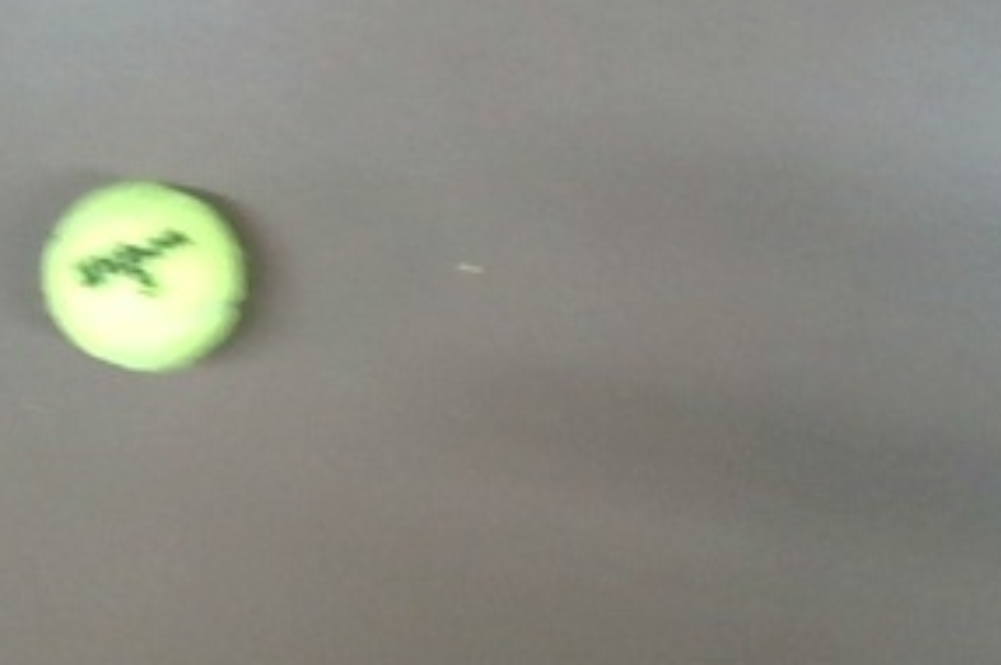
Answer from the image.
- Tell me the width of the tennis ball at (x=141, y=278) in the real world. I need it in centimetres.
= 7
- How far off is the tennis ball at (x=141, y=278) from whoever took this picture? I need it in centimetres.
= 48
